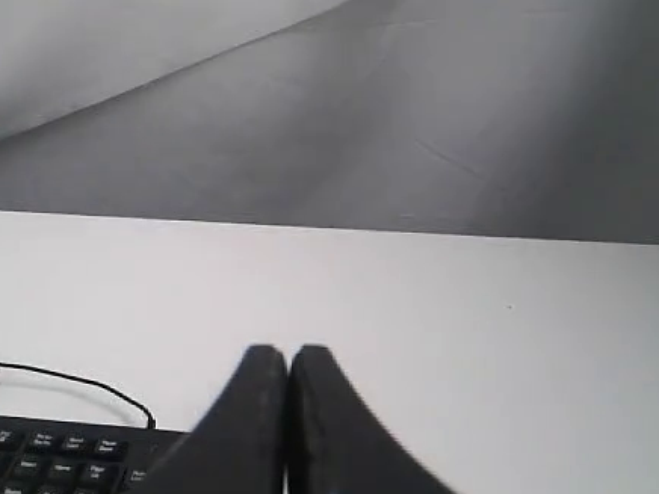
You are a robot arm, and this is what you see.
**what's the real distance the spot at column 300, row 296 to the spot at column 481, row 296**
15 cm

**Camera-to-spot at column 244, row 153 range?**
94 cm

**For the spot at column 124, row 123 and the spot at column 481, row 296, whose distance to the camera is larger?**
The spot at column 124, row 123

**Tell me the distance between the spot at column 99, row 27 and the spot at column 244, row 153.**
23 cm

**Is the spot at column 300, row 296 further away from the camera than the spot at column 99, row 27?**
No

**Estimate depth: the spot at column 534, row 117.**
90 cm

